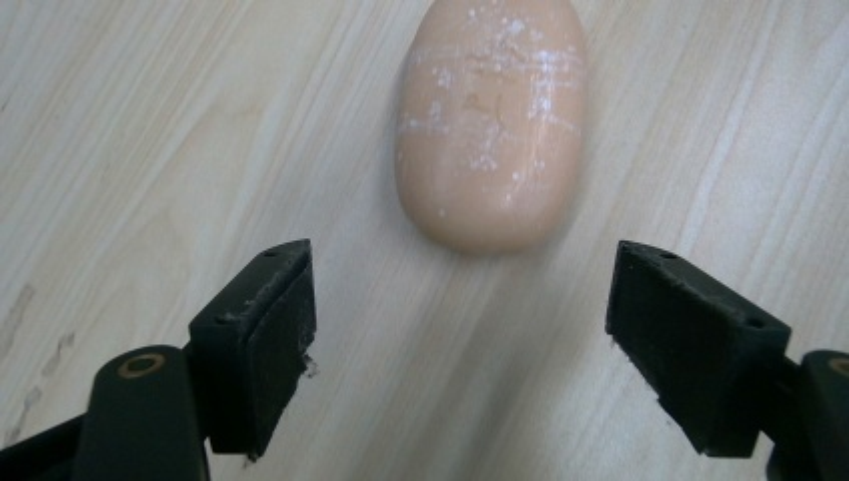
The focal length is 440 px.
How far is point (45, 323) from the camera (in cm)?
16.6
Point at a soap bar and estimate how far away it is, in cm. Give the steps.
Pixel: (491, 121)
Opposite edges: (397, 127), (583, 127)
Size in pixels = 583 − 397 = 186 px
Real size ≈ 5.6 cm
Depth = focal length × real size / size in pixels = 440 × 5.6 / 186 = 13.2 cm
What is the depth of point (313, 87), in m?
0.17
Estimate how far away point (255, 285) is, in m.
0.08
